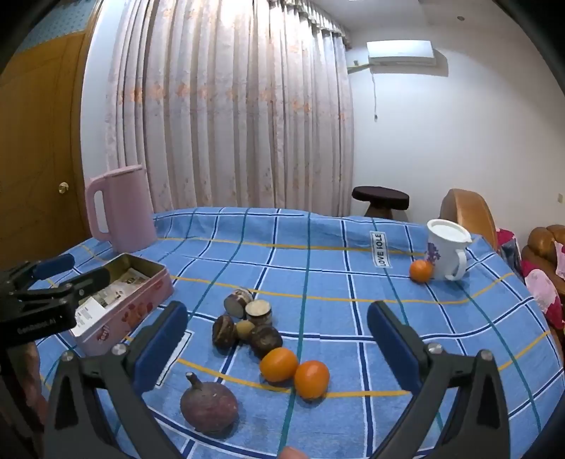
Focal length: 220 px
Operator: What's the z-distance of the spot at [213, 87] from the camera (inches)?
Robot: 43.1
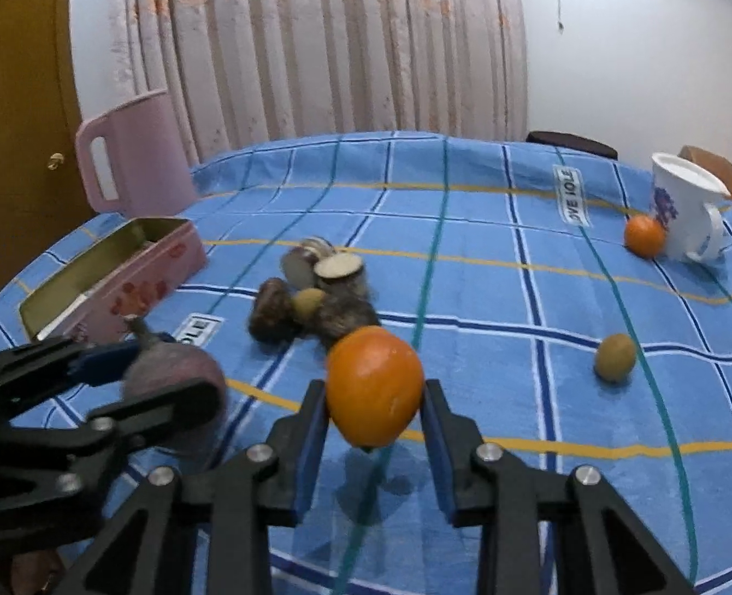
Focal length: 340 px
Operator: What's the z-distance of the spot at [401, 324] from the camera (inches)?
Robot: 8.3
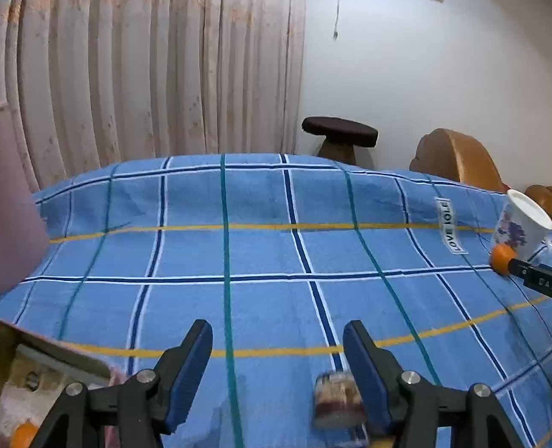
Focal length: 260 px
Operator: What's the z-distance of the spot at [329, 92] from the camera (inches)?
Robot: 89.0
